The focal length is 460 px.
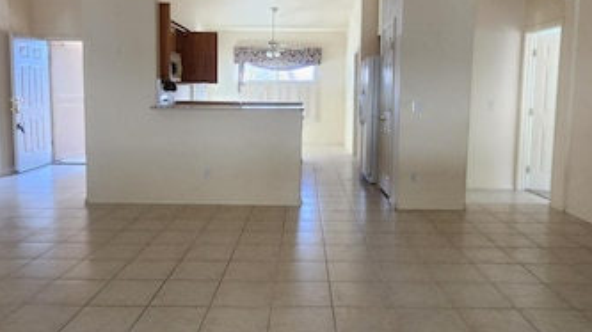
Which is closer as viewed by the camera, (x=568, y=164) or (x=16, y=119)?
(x=568, y=164)

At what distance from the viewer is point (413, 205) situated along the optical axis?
476cm

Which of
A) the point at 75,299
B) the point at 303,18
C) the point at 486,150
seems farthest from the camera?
the point at 303,18

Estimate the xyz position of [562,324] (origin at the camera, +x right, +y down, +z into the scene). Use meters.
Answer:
(1.40, 0.82, 2.48)

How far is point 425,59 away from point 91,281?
3.52 meters

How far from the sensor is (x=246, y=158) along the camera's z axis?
4.88 m

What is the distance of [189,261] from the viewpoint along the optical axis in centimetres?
329

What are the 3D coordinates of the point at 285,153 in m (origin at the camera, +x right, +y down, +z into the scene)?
(-0.12, -0.15, 4.88)

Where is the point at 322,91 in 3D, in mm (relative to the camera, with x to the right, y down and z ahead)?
(613, -1782, 10554)

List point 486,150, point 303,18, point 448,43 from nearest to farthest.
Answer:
1. point 448,43
2. point 486,150
3. point 303,18

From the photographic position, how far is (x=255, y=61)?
10.4 metres

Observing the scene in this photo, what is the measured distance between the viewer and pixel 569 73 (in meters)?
4.54

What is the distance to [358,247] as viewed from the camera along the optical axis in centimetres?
362

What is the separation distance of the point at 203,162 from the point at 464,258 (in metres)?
2.74

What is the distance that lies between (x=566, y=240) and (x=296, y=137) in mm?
2622

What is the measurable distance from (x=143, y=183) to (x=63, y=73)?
13.0 ft

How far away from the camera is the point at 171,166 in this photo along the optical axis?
484 cm

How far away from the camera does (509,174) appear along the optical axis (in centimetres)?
590

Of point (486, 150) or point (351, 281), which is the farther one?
point (486, 150)

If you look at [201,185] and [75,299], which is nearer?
[75,299]

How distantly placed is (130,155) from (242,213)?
1.36m

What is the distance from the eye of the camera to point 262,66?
409 inches

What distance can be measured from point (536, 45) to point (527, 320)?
4144 millimetres
